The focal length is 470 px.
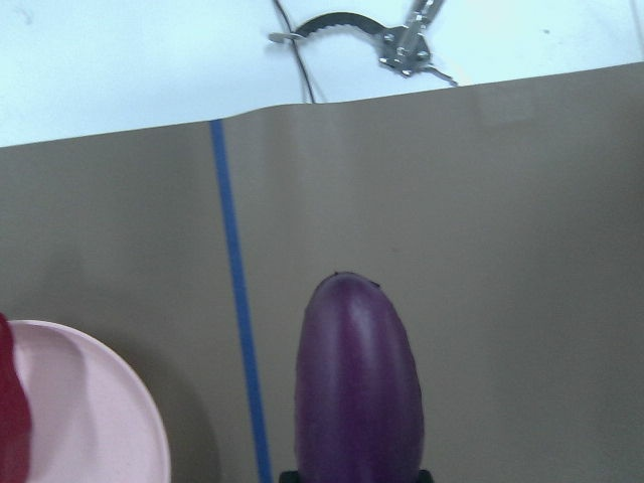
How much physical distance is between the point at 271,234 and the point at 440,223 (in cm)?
12.8

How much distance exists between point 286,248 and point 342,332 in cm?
22.0

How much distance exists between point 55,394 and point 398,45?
427mm

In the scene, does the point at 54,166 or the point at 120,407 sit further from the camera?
the point at 54,166

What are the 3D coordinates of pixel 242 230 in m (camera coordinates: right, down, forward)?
(-0.061, -0.010, 0.354)

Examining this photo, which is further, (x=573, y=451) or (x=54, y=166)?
(x=54, y=166)

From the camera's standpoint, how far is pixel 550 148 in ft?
1.158

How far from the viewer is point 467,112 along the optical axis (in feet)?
1.169

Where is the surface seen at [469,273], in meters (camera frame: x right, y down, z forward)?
(0.110, 0.022, 0.348)

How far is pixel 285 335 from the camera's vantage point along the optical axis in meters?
0.348

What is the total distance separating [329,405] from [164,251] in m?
0.257

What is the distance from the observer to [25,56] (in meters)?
0.467

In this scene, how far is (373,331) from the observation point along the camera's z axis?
0.135 m

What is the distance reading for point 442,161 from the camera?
1.162ft

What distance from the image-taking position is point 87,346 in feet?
1.083

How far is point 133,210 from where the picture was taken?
35.7 centimetres

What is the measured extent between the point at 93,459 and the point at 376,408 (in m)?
0.304

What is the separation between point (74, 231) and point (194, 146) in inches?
4.44

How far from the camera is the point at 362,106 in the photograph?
14.11 inches

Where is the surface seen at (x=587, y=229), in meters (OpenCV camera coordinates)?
(0.198, -0.010, 0.348)
